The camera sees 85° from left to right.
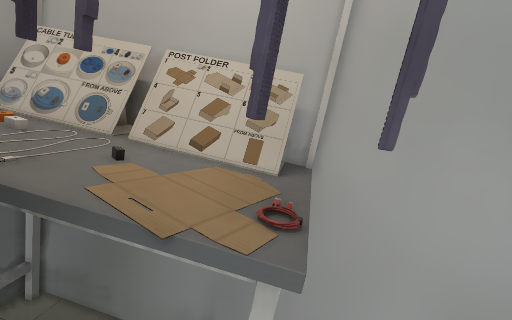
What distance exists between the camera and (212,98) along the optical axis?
786 mm

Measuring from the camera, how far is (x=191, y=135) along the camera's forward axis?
75.5cm

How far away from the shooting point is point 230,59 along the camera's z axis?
871mm

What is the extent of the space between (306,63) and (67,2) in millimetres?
826

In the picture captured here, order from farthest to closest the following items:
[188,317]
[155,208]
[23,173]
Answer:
[188,317]
[23,173]
[155,208]

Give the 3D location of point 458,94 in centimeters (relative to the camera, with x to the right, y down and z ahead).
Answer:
(54.9, -17.7, 76.4)

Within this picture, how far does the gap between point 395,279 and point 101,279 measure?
3.604 feet

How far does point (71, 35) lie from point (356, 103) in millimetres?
912

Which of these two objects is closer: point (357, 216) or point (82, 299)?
point (357, 216)

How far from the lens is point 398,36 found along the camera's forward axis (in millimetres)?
768

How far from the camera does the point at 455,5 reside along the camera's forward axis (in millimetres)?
729

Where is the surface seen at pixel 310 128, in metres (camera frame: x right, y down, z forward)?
(0.166, -0.096, 0.861)

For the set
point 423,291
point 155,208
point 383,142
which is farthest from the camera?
point 423,291

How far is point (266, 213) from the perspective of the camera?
0.470 metres

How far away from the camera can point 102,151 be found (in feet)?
2.057

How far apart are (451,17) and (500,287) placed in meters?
0.784

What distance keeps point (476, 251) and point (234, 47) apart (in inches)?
37.05

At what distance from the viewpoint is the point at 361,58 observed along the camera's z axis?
31.35 inches

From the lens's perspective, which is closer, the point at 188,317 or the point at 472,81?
the point at 472,81

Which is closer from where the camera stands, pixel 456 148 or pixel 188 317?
pixel 456 148

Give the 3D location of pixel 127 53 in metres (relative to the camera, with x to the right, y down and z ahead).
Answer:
(-0.390, -0.323, 0.855)

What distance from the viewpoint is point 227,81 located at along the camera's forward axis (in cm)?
80.0

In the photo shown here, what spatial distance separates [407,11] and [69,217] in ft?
2.920
